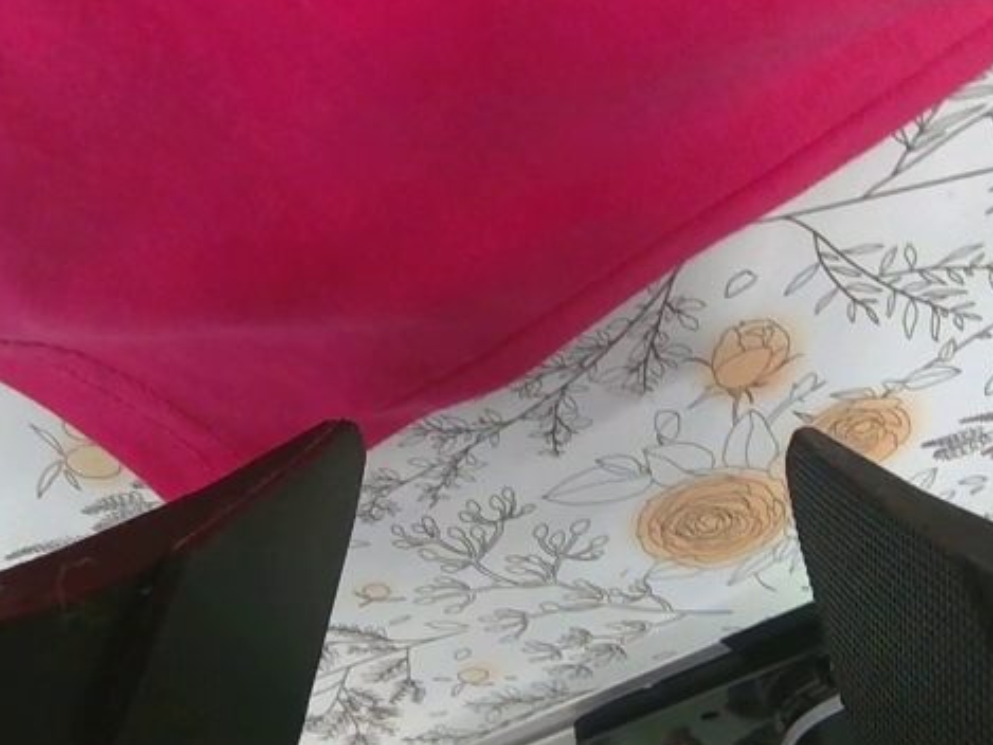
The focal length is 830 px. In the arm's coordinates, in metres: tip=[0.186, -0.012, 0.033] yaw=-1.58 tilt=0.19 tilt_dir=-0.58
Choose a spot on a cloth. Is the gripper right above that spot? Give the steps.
Cloth: at (373, 104)
Where the gripper would land: (558, 355)
Offset right in the picture ~ -0.028 m
Offset up in the picture ~ 0.056 m
Picture right, in the arm's axes = (cos(yaw), sin(yaw)) = (cos(-1.58), sin(-1.58)) = (-0.009, -1.000)
Picture up, in the arm's axes = (-sin(yaw), cos(yaw)) = (1.000, -0.009)
Move = offset right * picture right + offset up * picture up = -0.028 * (-0.009, -1.000) + 0.056 * (1.000, -0.009) = (0.056, 0.027) m
Target = tip + move = (0.186, -0.012) + (0.056, 0.027) = (0.242, 0.015) m
Distance to move = sqrt(0.056**2 + 0.027**2) = 0.062 m
Lined up (within 0.02 m)? 0.062 >= 0.02, so no
